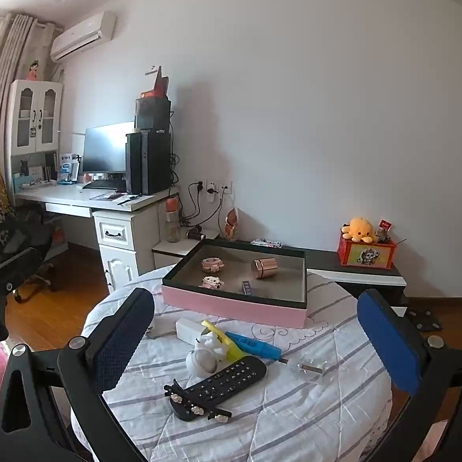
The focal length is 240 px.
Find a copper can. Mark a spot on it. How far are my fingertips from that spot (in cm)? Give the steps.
Where the fingertips would meet: at (255, 289), depth ≈ 12.9 cm
Copper can: at (263, 267), depth ≈ 54.9 cm
Ahead = object depth − fingertip depth = 54.9 − 12.9 = 42.0 cm
Right of the fingertips ≈ 2.3 cm
Down from the fingertips ≈ 6.8 cm
Distance = √(ahead² + right² + down²) = √(42.0² + 2.3² + 6.8²) = 42.6 cm
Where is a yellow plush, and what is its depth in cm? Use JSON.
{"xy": [358, 230], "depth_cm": 126.0}
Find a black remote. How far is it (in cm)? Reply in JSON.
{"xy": [246, 371], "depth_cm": 29.6}
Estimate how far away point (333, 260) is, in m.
1.379
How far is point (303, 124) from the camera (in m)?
1.340
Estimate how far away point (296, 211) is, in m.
1.482
